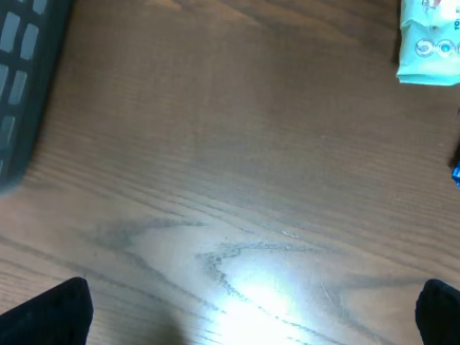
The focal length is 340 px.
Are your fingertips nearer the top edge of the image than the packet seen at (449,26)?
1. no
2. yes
1.
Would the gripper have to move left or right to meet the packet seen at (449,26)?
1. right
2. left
1.
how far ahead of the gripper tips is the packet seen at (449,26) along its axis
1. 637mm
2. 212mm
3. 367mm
2.
